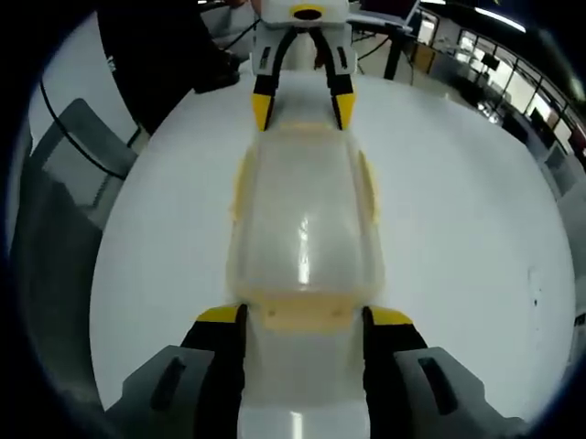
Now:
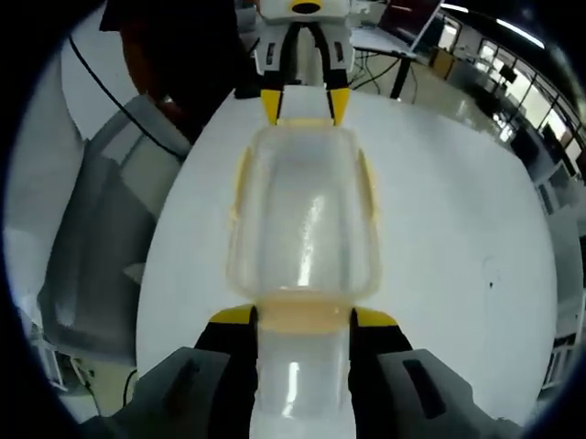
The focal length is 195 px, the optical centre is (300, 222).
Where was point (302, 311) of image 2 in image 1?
moved
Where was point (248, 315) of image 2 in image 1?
on the gripper
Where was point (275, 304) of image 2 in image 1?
moved
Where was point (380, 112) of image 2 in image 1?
[377, 94]
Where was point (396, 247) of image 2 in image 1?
[440, 289]
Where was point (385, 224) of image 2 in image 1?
[420, 254]
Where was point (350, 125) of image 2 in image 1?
hidden
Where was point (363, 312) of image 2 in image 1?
on the gripper
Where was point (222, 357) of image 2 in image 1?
on the gripper
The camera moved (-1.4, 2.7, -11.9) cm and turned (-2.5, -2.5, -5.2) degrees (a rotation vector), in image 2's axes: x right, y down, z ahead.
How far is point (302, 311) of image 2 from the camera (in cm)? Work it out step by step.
Match in image 1: it moved, so can't triangulate
Estimated depth ≈ 11.9 cm
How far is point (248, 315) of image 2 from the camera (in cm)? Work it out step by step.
Match in image 1: it moves with the camera, so can't triangulate
Estimated depth ≈ 9.1 cm
